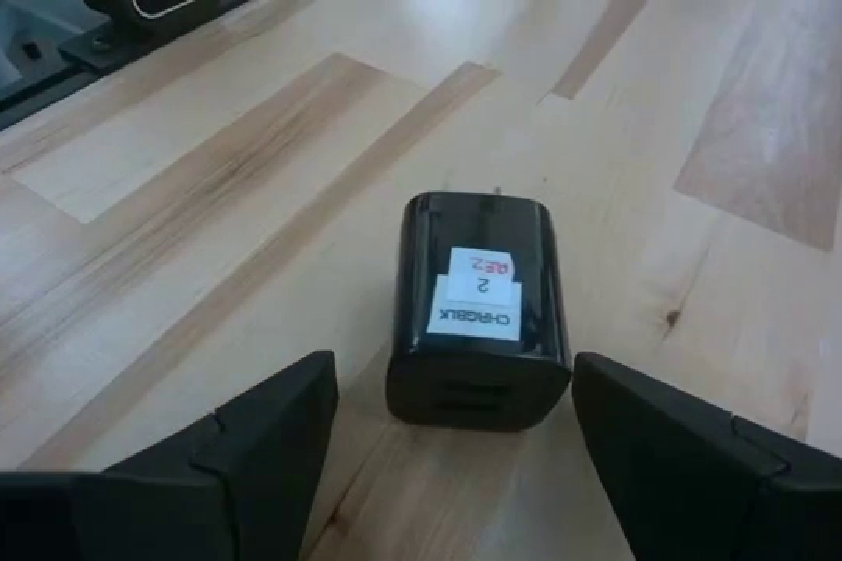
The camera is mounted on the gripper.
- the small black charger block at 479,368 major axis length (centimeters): 4.7
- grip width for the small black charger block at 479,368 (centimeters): 3.0
